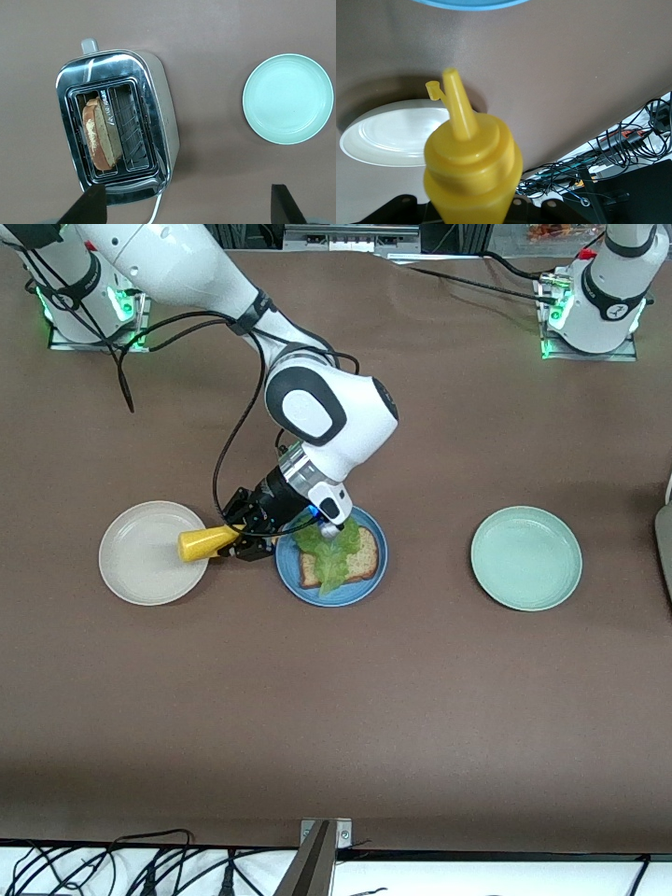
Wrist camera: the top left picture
Along where the gripper points, the separation between its tips and the toaster at (x=157, y=117) is 0.279 m.
The TCP must translate sideways to align with the toaster at (x=157, y=117), by 0.069 m left.
